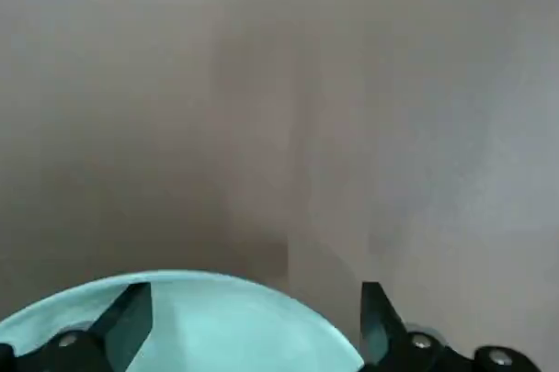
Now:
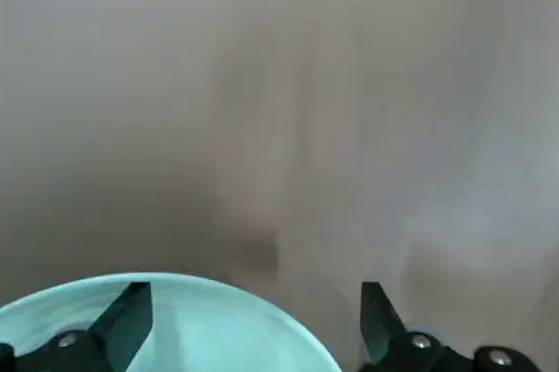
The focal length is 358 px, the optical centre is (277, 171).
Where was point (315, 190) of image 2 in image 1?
[335, 83]
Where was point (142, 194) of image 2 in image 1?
[152, 82]
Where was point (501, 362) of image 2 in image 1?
on the gripper
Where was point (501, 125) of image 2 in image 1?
[535, 16]
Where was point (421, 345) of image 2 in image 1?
on the gripper
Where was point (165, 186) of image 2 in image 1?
[176, 73]
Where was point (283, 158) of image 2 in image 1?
[301, 46]
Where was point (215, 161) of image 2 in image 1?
[228, 48]
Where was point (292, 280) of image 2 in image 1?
[312, 179]
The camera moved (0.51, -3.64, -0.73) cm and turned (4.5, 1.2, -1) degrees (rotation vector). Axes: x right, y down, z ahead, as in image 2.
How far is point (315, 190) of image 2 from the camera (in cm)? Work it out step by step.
In image 1: (335, 83)
Lens distortion: small
Corrected for the turn = (335, 83) rotated by (-4.5, -1.2, 1) degrees = (328, 113)
Parallax in y = 113 - 190 = -77 px
Pixels from centre = 113 - 171 = -58 px
Depth = (focal length · move down - pixels from centre · move ahead) / parallax = (358 · (-3.64) - (-58) · (-0.73)) / (-77) = (-1303.12 - 42.34) / (-77) = -1345.46 / (-77) = 17.5 cm
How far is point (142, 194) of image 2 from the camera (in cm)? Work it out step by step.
In image 1: (152, 82)
Lens distortion: small
Corrected for the turn = (152, 82) rotated by (-4.5, -1.2, 1) degrees = (147, 109)
Parallax in y = 109 - 194 = -85 px
Pixels from centre = 109 - 171 = -62 px
Depth = (focal length · move down - pixels from centre · move ahead) / parallax = (358 · (-3.64) - (-62) · (-0.73)) / (-85) = (-1303.12 - 45.26) / (-85) = -1348.38 / (-85) = 15.9 cm
